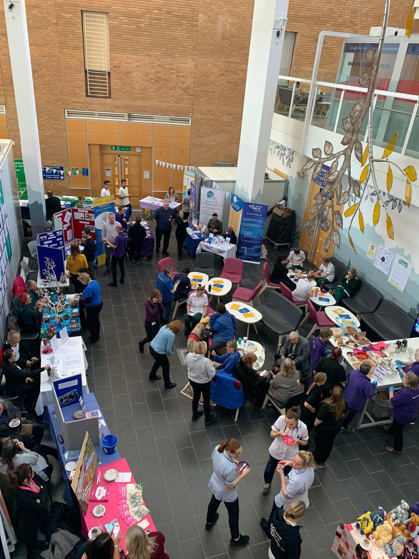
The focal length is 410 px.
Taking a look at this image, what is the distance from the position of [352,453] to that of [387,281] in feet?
13.3

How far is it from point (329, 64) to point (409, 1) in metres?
3.14

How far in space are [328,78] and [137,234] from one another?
6.30m

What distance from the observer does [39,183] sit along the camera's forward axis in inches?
428

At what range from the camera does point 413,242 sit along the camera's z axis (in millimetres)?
8023

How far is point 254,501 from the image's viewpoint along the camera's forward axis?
17.3ft

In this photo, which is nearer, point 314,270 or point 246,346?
point 246,346

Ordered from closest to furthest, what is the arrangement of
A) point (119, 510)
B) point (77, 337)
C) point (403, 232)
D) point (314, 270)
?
point (119, 510), point (77, 337), point (403, 232), point (314, 270)

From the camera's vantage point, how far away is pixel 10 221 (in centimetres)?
912

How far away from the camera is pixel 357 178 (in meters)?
9.42

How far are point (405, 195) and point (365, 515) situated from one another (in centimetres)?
527

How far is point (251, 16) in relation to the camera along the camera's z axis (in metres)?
13.4

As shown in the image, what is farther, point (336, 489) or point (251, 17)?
point (251, 17)

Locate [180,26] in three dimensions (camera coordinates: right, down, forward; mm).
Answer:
(-919, -7994, 13070)

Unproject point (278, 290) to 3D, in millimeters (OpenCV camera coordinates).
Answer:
(1618, 269, 9750)

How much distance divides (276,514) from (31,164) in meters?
9.93

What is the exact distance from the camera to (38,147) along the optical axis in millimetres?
10961

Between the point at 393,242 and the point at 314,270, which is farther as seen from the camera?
the point at 314,270

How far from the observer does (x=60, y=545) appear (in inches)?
147

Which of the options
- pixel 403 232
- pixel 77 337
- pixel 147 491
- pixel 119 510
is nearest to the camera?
pixel 119 510

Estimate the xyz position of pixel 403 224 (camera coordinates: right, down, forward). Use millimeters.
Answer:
(3869, -1098, 8234)

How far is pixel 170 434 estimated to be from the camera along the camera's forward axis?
6.12 meters

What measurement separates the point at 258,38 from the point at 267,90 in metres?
1.46
